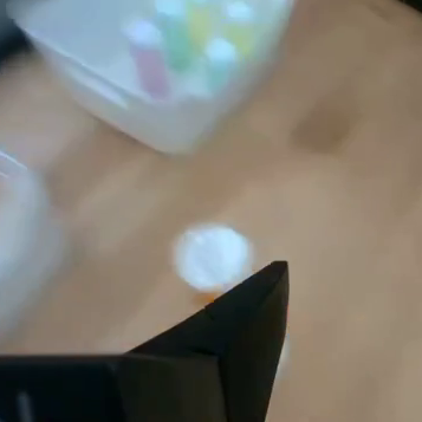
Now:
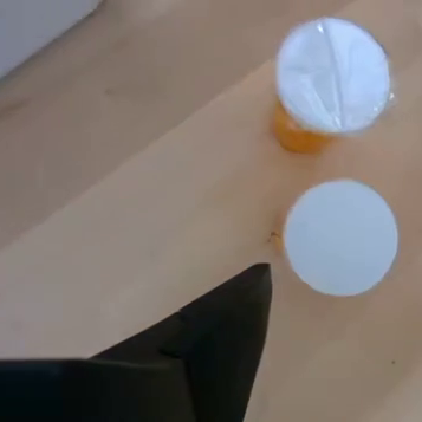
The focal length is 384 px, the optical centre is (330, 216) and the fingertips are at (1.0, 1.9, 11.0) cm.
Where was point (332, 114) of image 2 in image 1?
[217, 278]
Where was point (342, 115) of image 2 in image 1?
[224, 278]
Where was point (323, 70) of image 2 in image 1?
[207, 258]
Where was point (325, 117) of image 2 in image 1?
[214, 282]
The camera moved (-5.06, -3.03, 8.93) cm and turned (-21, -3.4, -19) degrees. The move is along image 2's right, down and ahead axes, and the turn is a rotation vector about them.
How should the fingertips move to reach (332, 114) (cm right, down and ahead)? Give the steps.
In image 1: (217, 278)
Lens distortion: small
With the camera's turn undone = (217, 278) rotated by (21, 3.4, 19) degrees = (248, 101)
Shift in x = 248 - 332 = -84 px
Pixels from centre = 248 - 330 = -82 px
Depth = (focal length * move right - pixels from centre * move ahead) / shift = (384 * (-5.06) - (-82) * 8.93) / (-84) = (-1943.04 - (-732.26)) / (-84) = -1210.78 / (-84) = 14.4 cm
Right of the camera = (x - centre x) * depth / focal length = (332 - 330) * 14.4 / 384 = 0.1 cm
Down from the camera = (y - centre y) * depth / focal length = (114 - 216) * 14.4 / 384 = -3.8 cm
From the fingertips = (right, down, depth) - fingertips = (0.1, -3.8, 14.4) - (1.0, 1.9, 11.0) = (-0.9, -5.7, 3.4) cm
Between the fingers? no
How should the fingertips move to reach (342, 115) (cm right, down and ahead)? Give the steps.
In image 1: (224, 278)
Lens distortion: small
With the camera's turn undone = (224, 278) rotated by (21, 3.4, 19) degrees = (255, 103)
Shift in x = 255 - 342 = -87 px
Pixels from centre = 255 - 330 = -75 px
Depth = (focal length * move right - pixels from centre * move ahead) / shift = (384 * (-5.06) - (-75) * 8.93) / (-87) = (-1943.04 - (-669.75)) / (-87) = -1273.29 / (-87) = 14.6 cm
Right of the camera = (x - centre x) * depth / focal length = (342 - 330) * 14.6 / 384 = 0.5 cm
Down from the camera = (y - centre y) * depth / focal length = (115 - 216) * 14.6 / 384 = -3.8 cm
From the fingertips = (right, down, depth) - fingertips = (0.5, -3.8, 14.6) - (1.0, 1.9, 11.0) = (-0.5, -5.7, 3.6) cm
Between the fingers? no
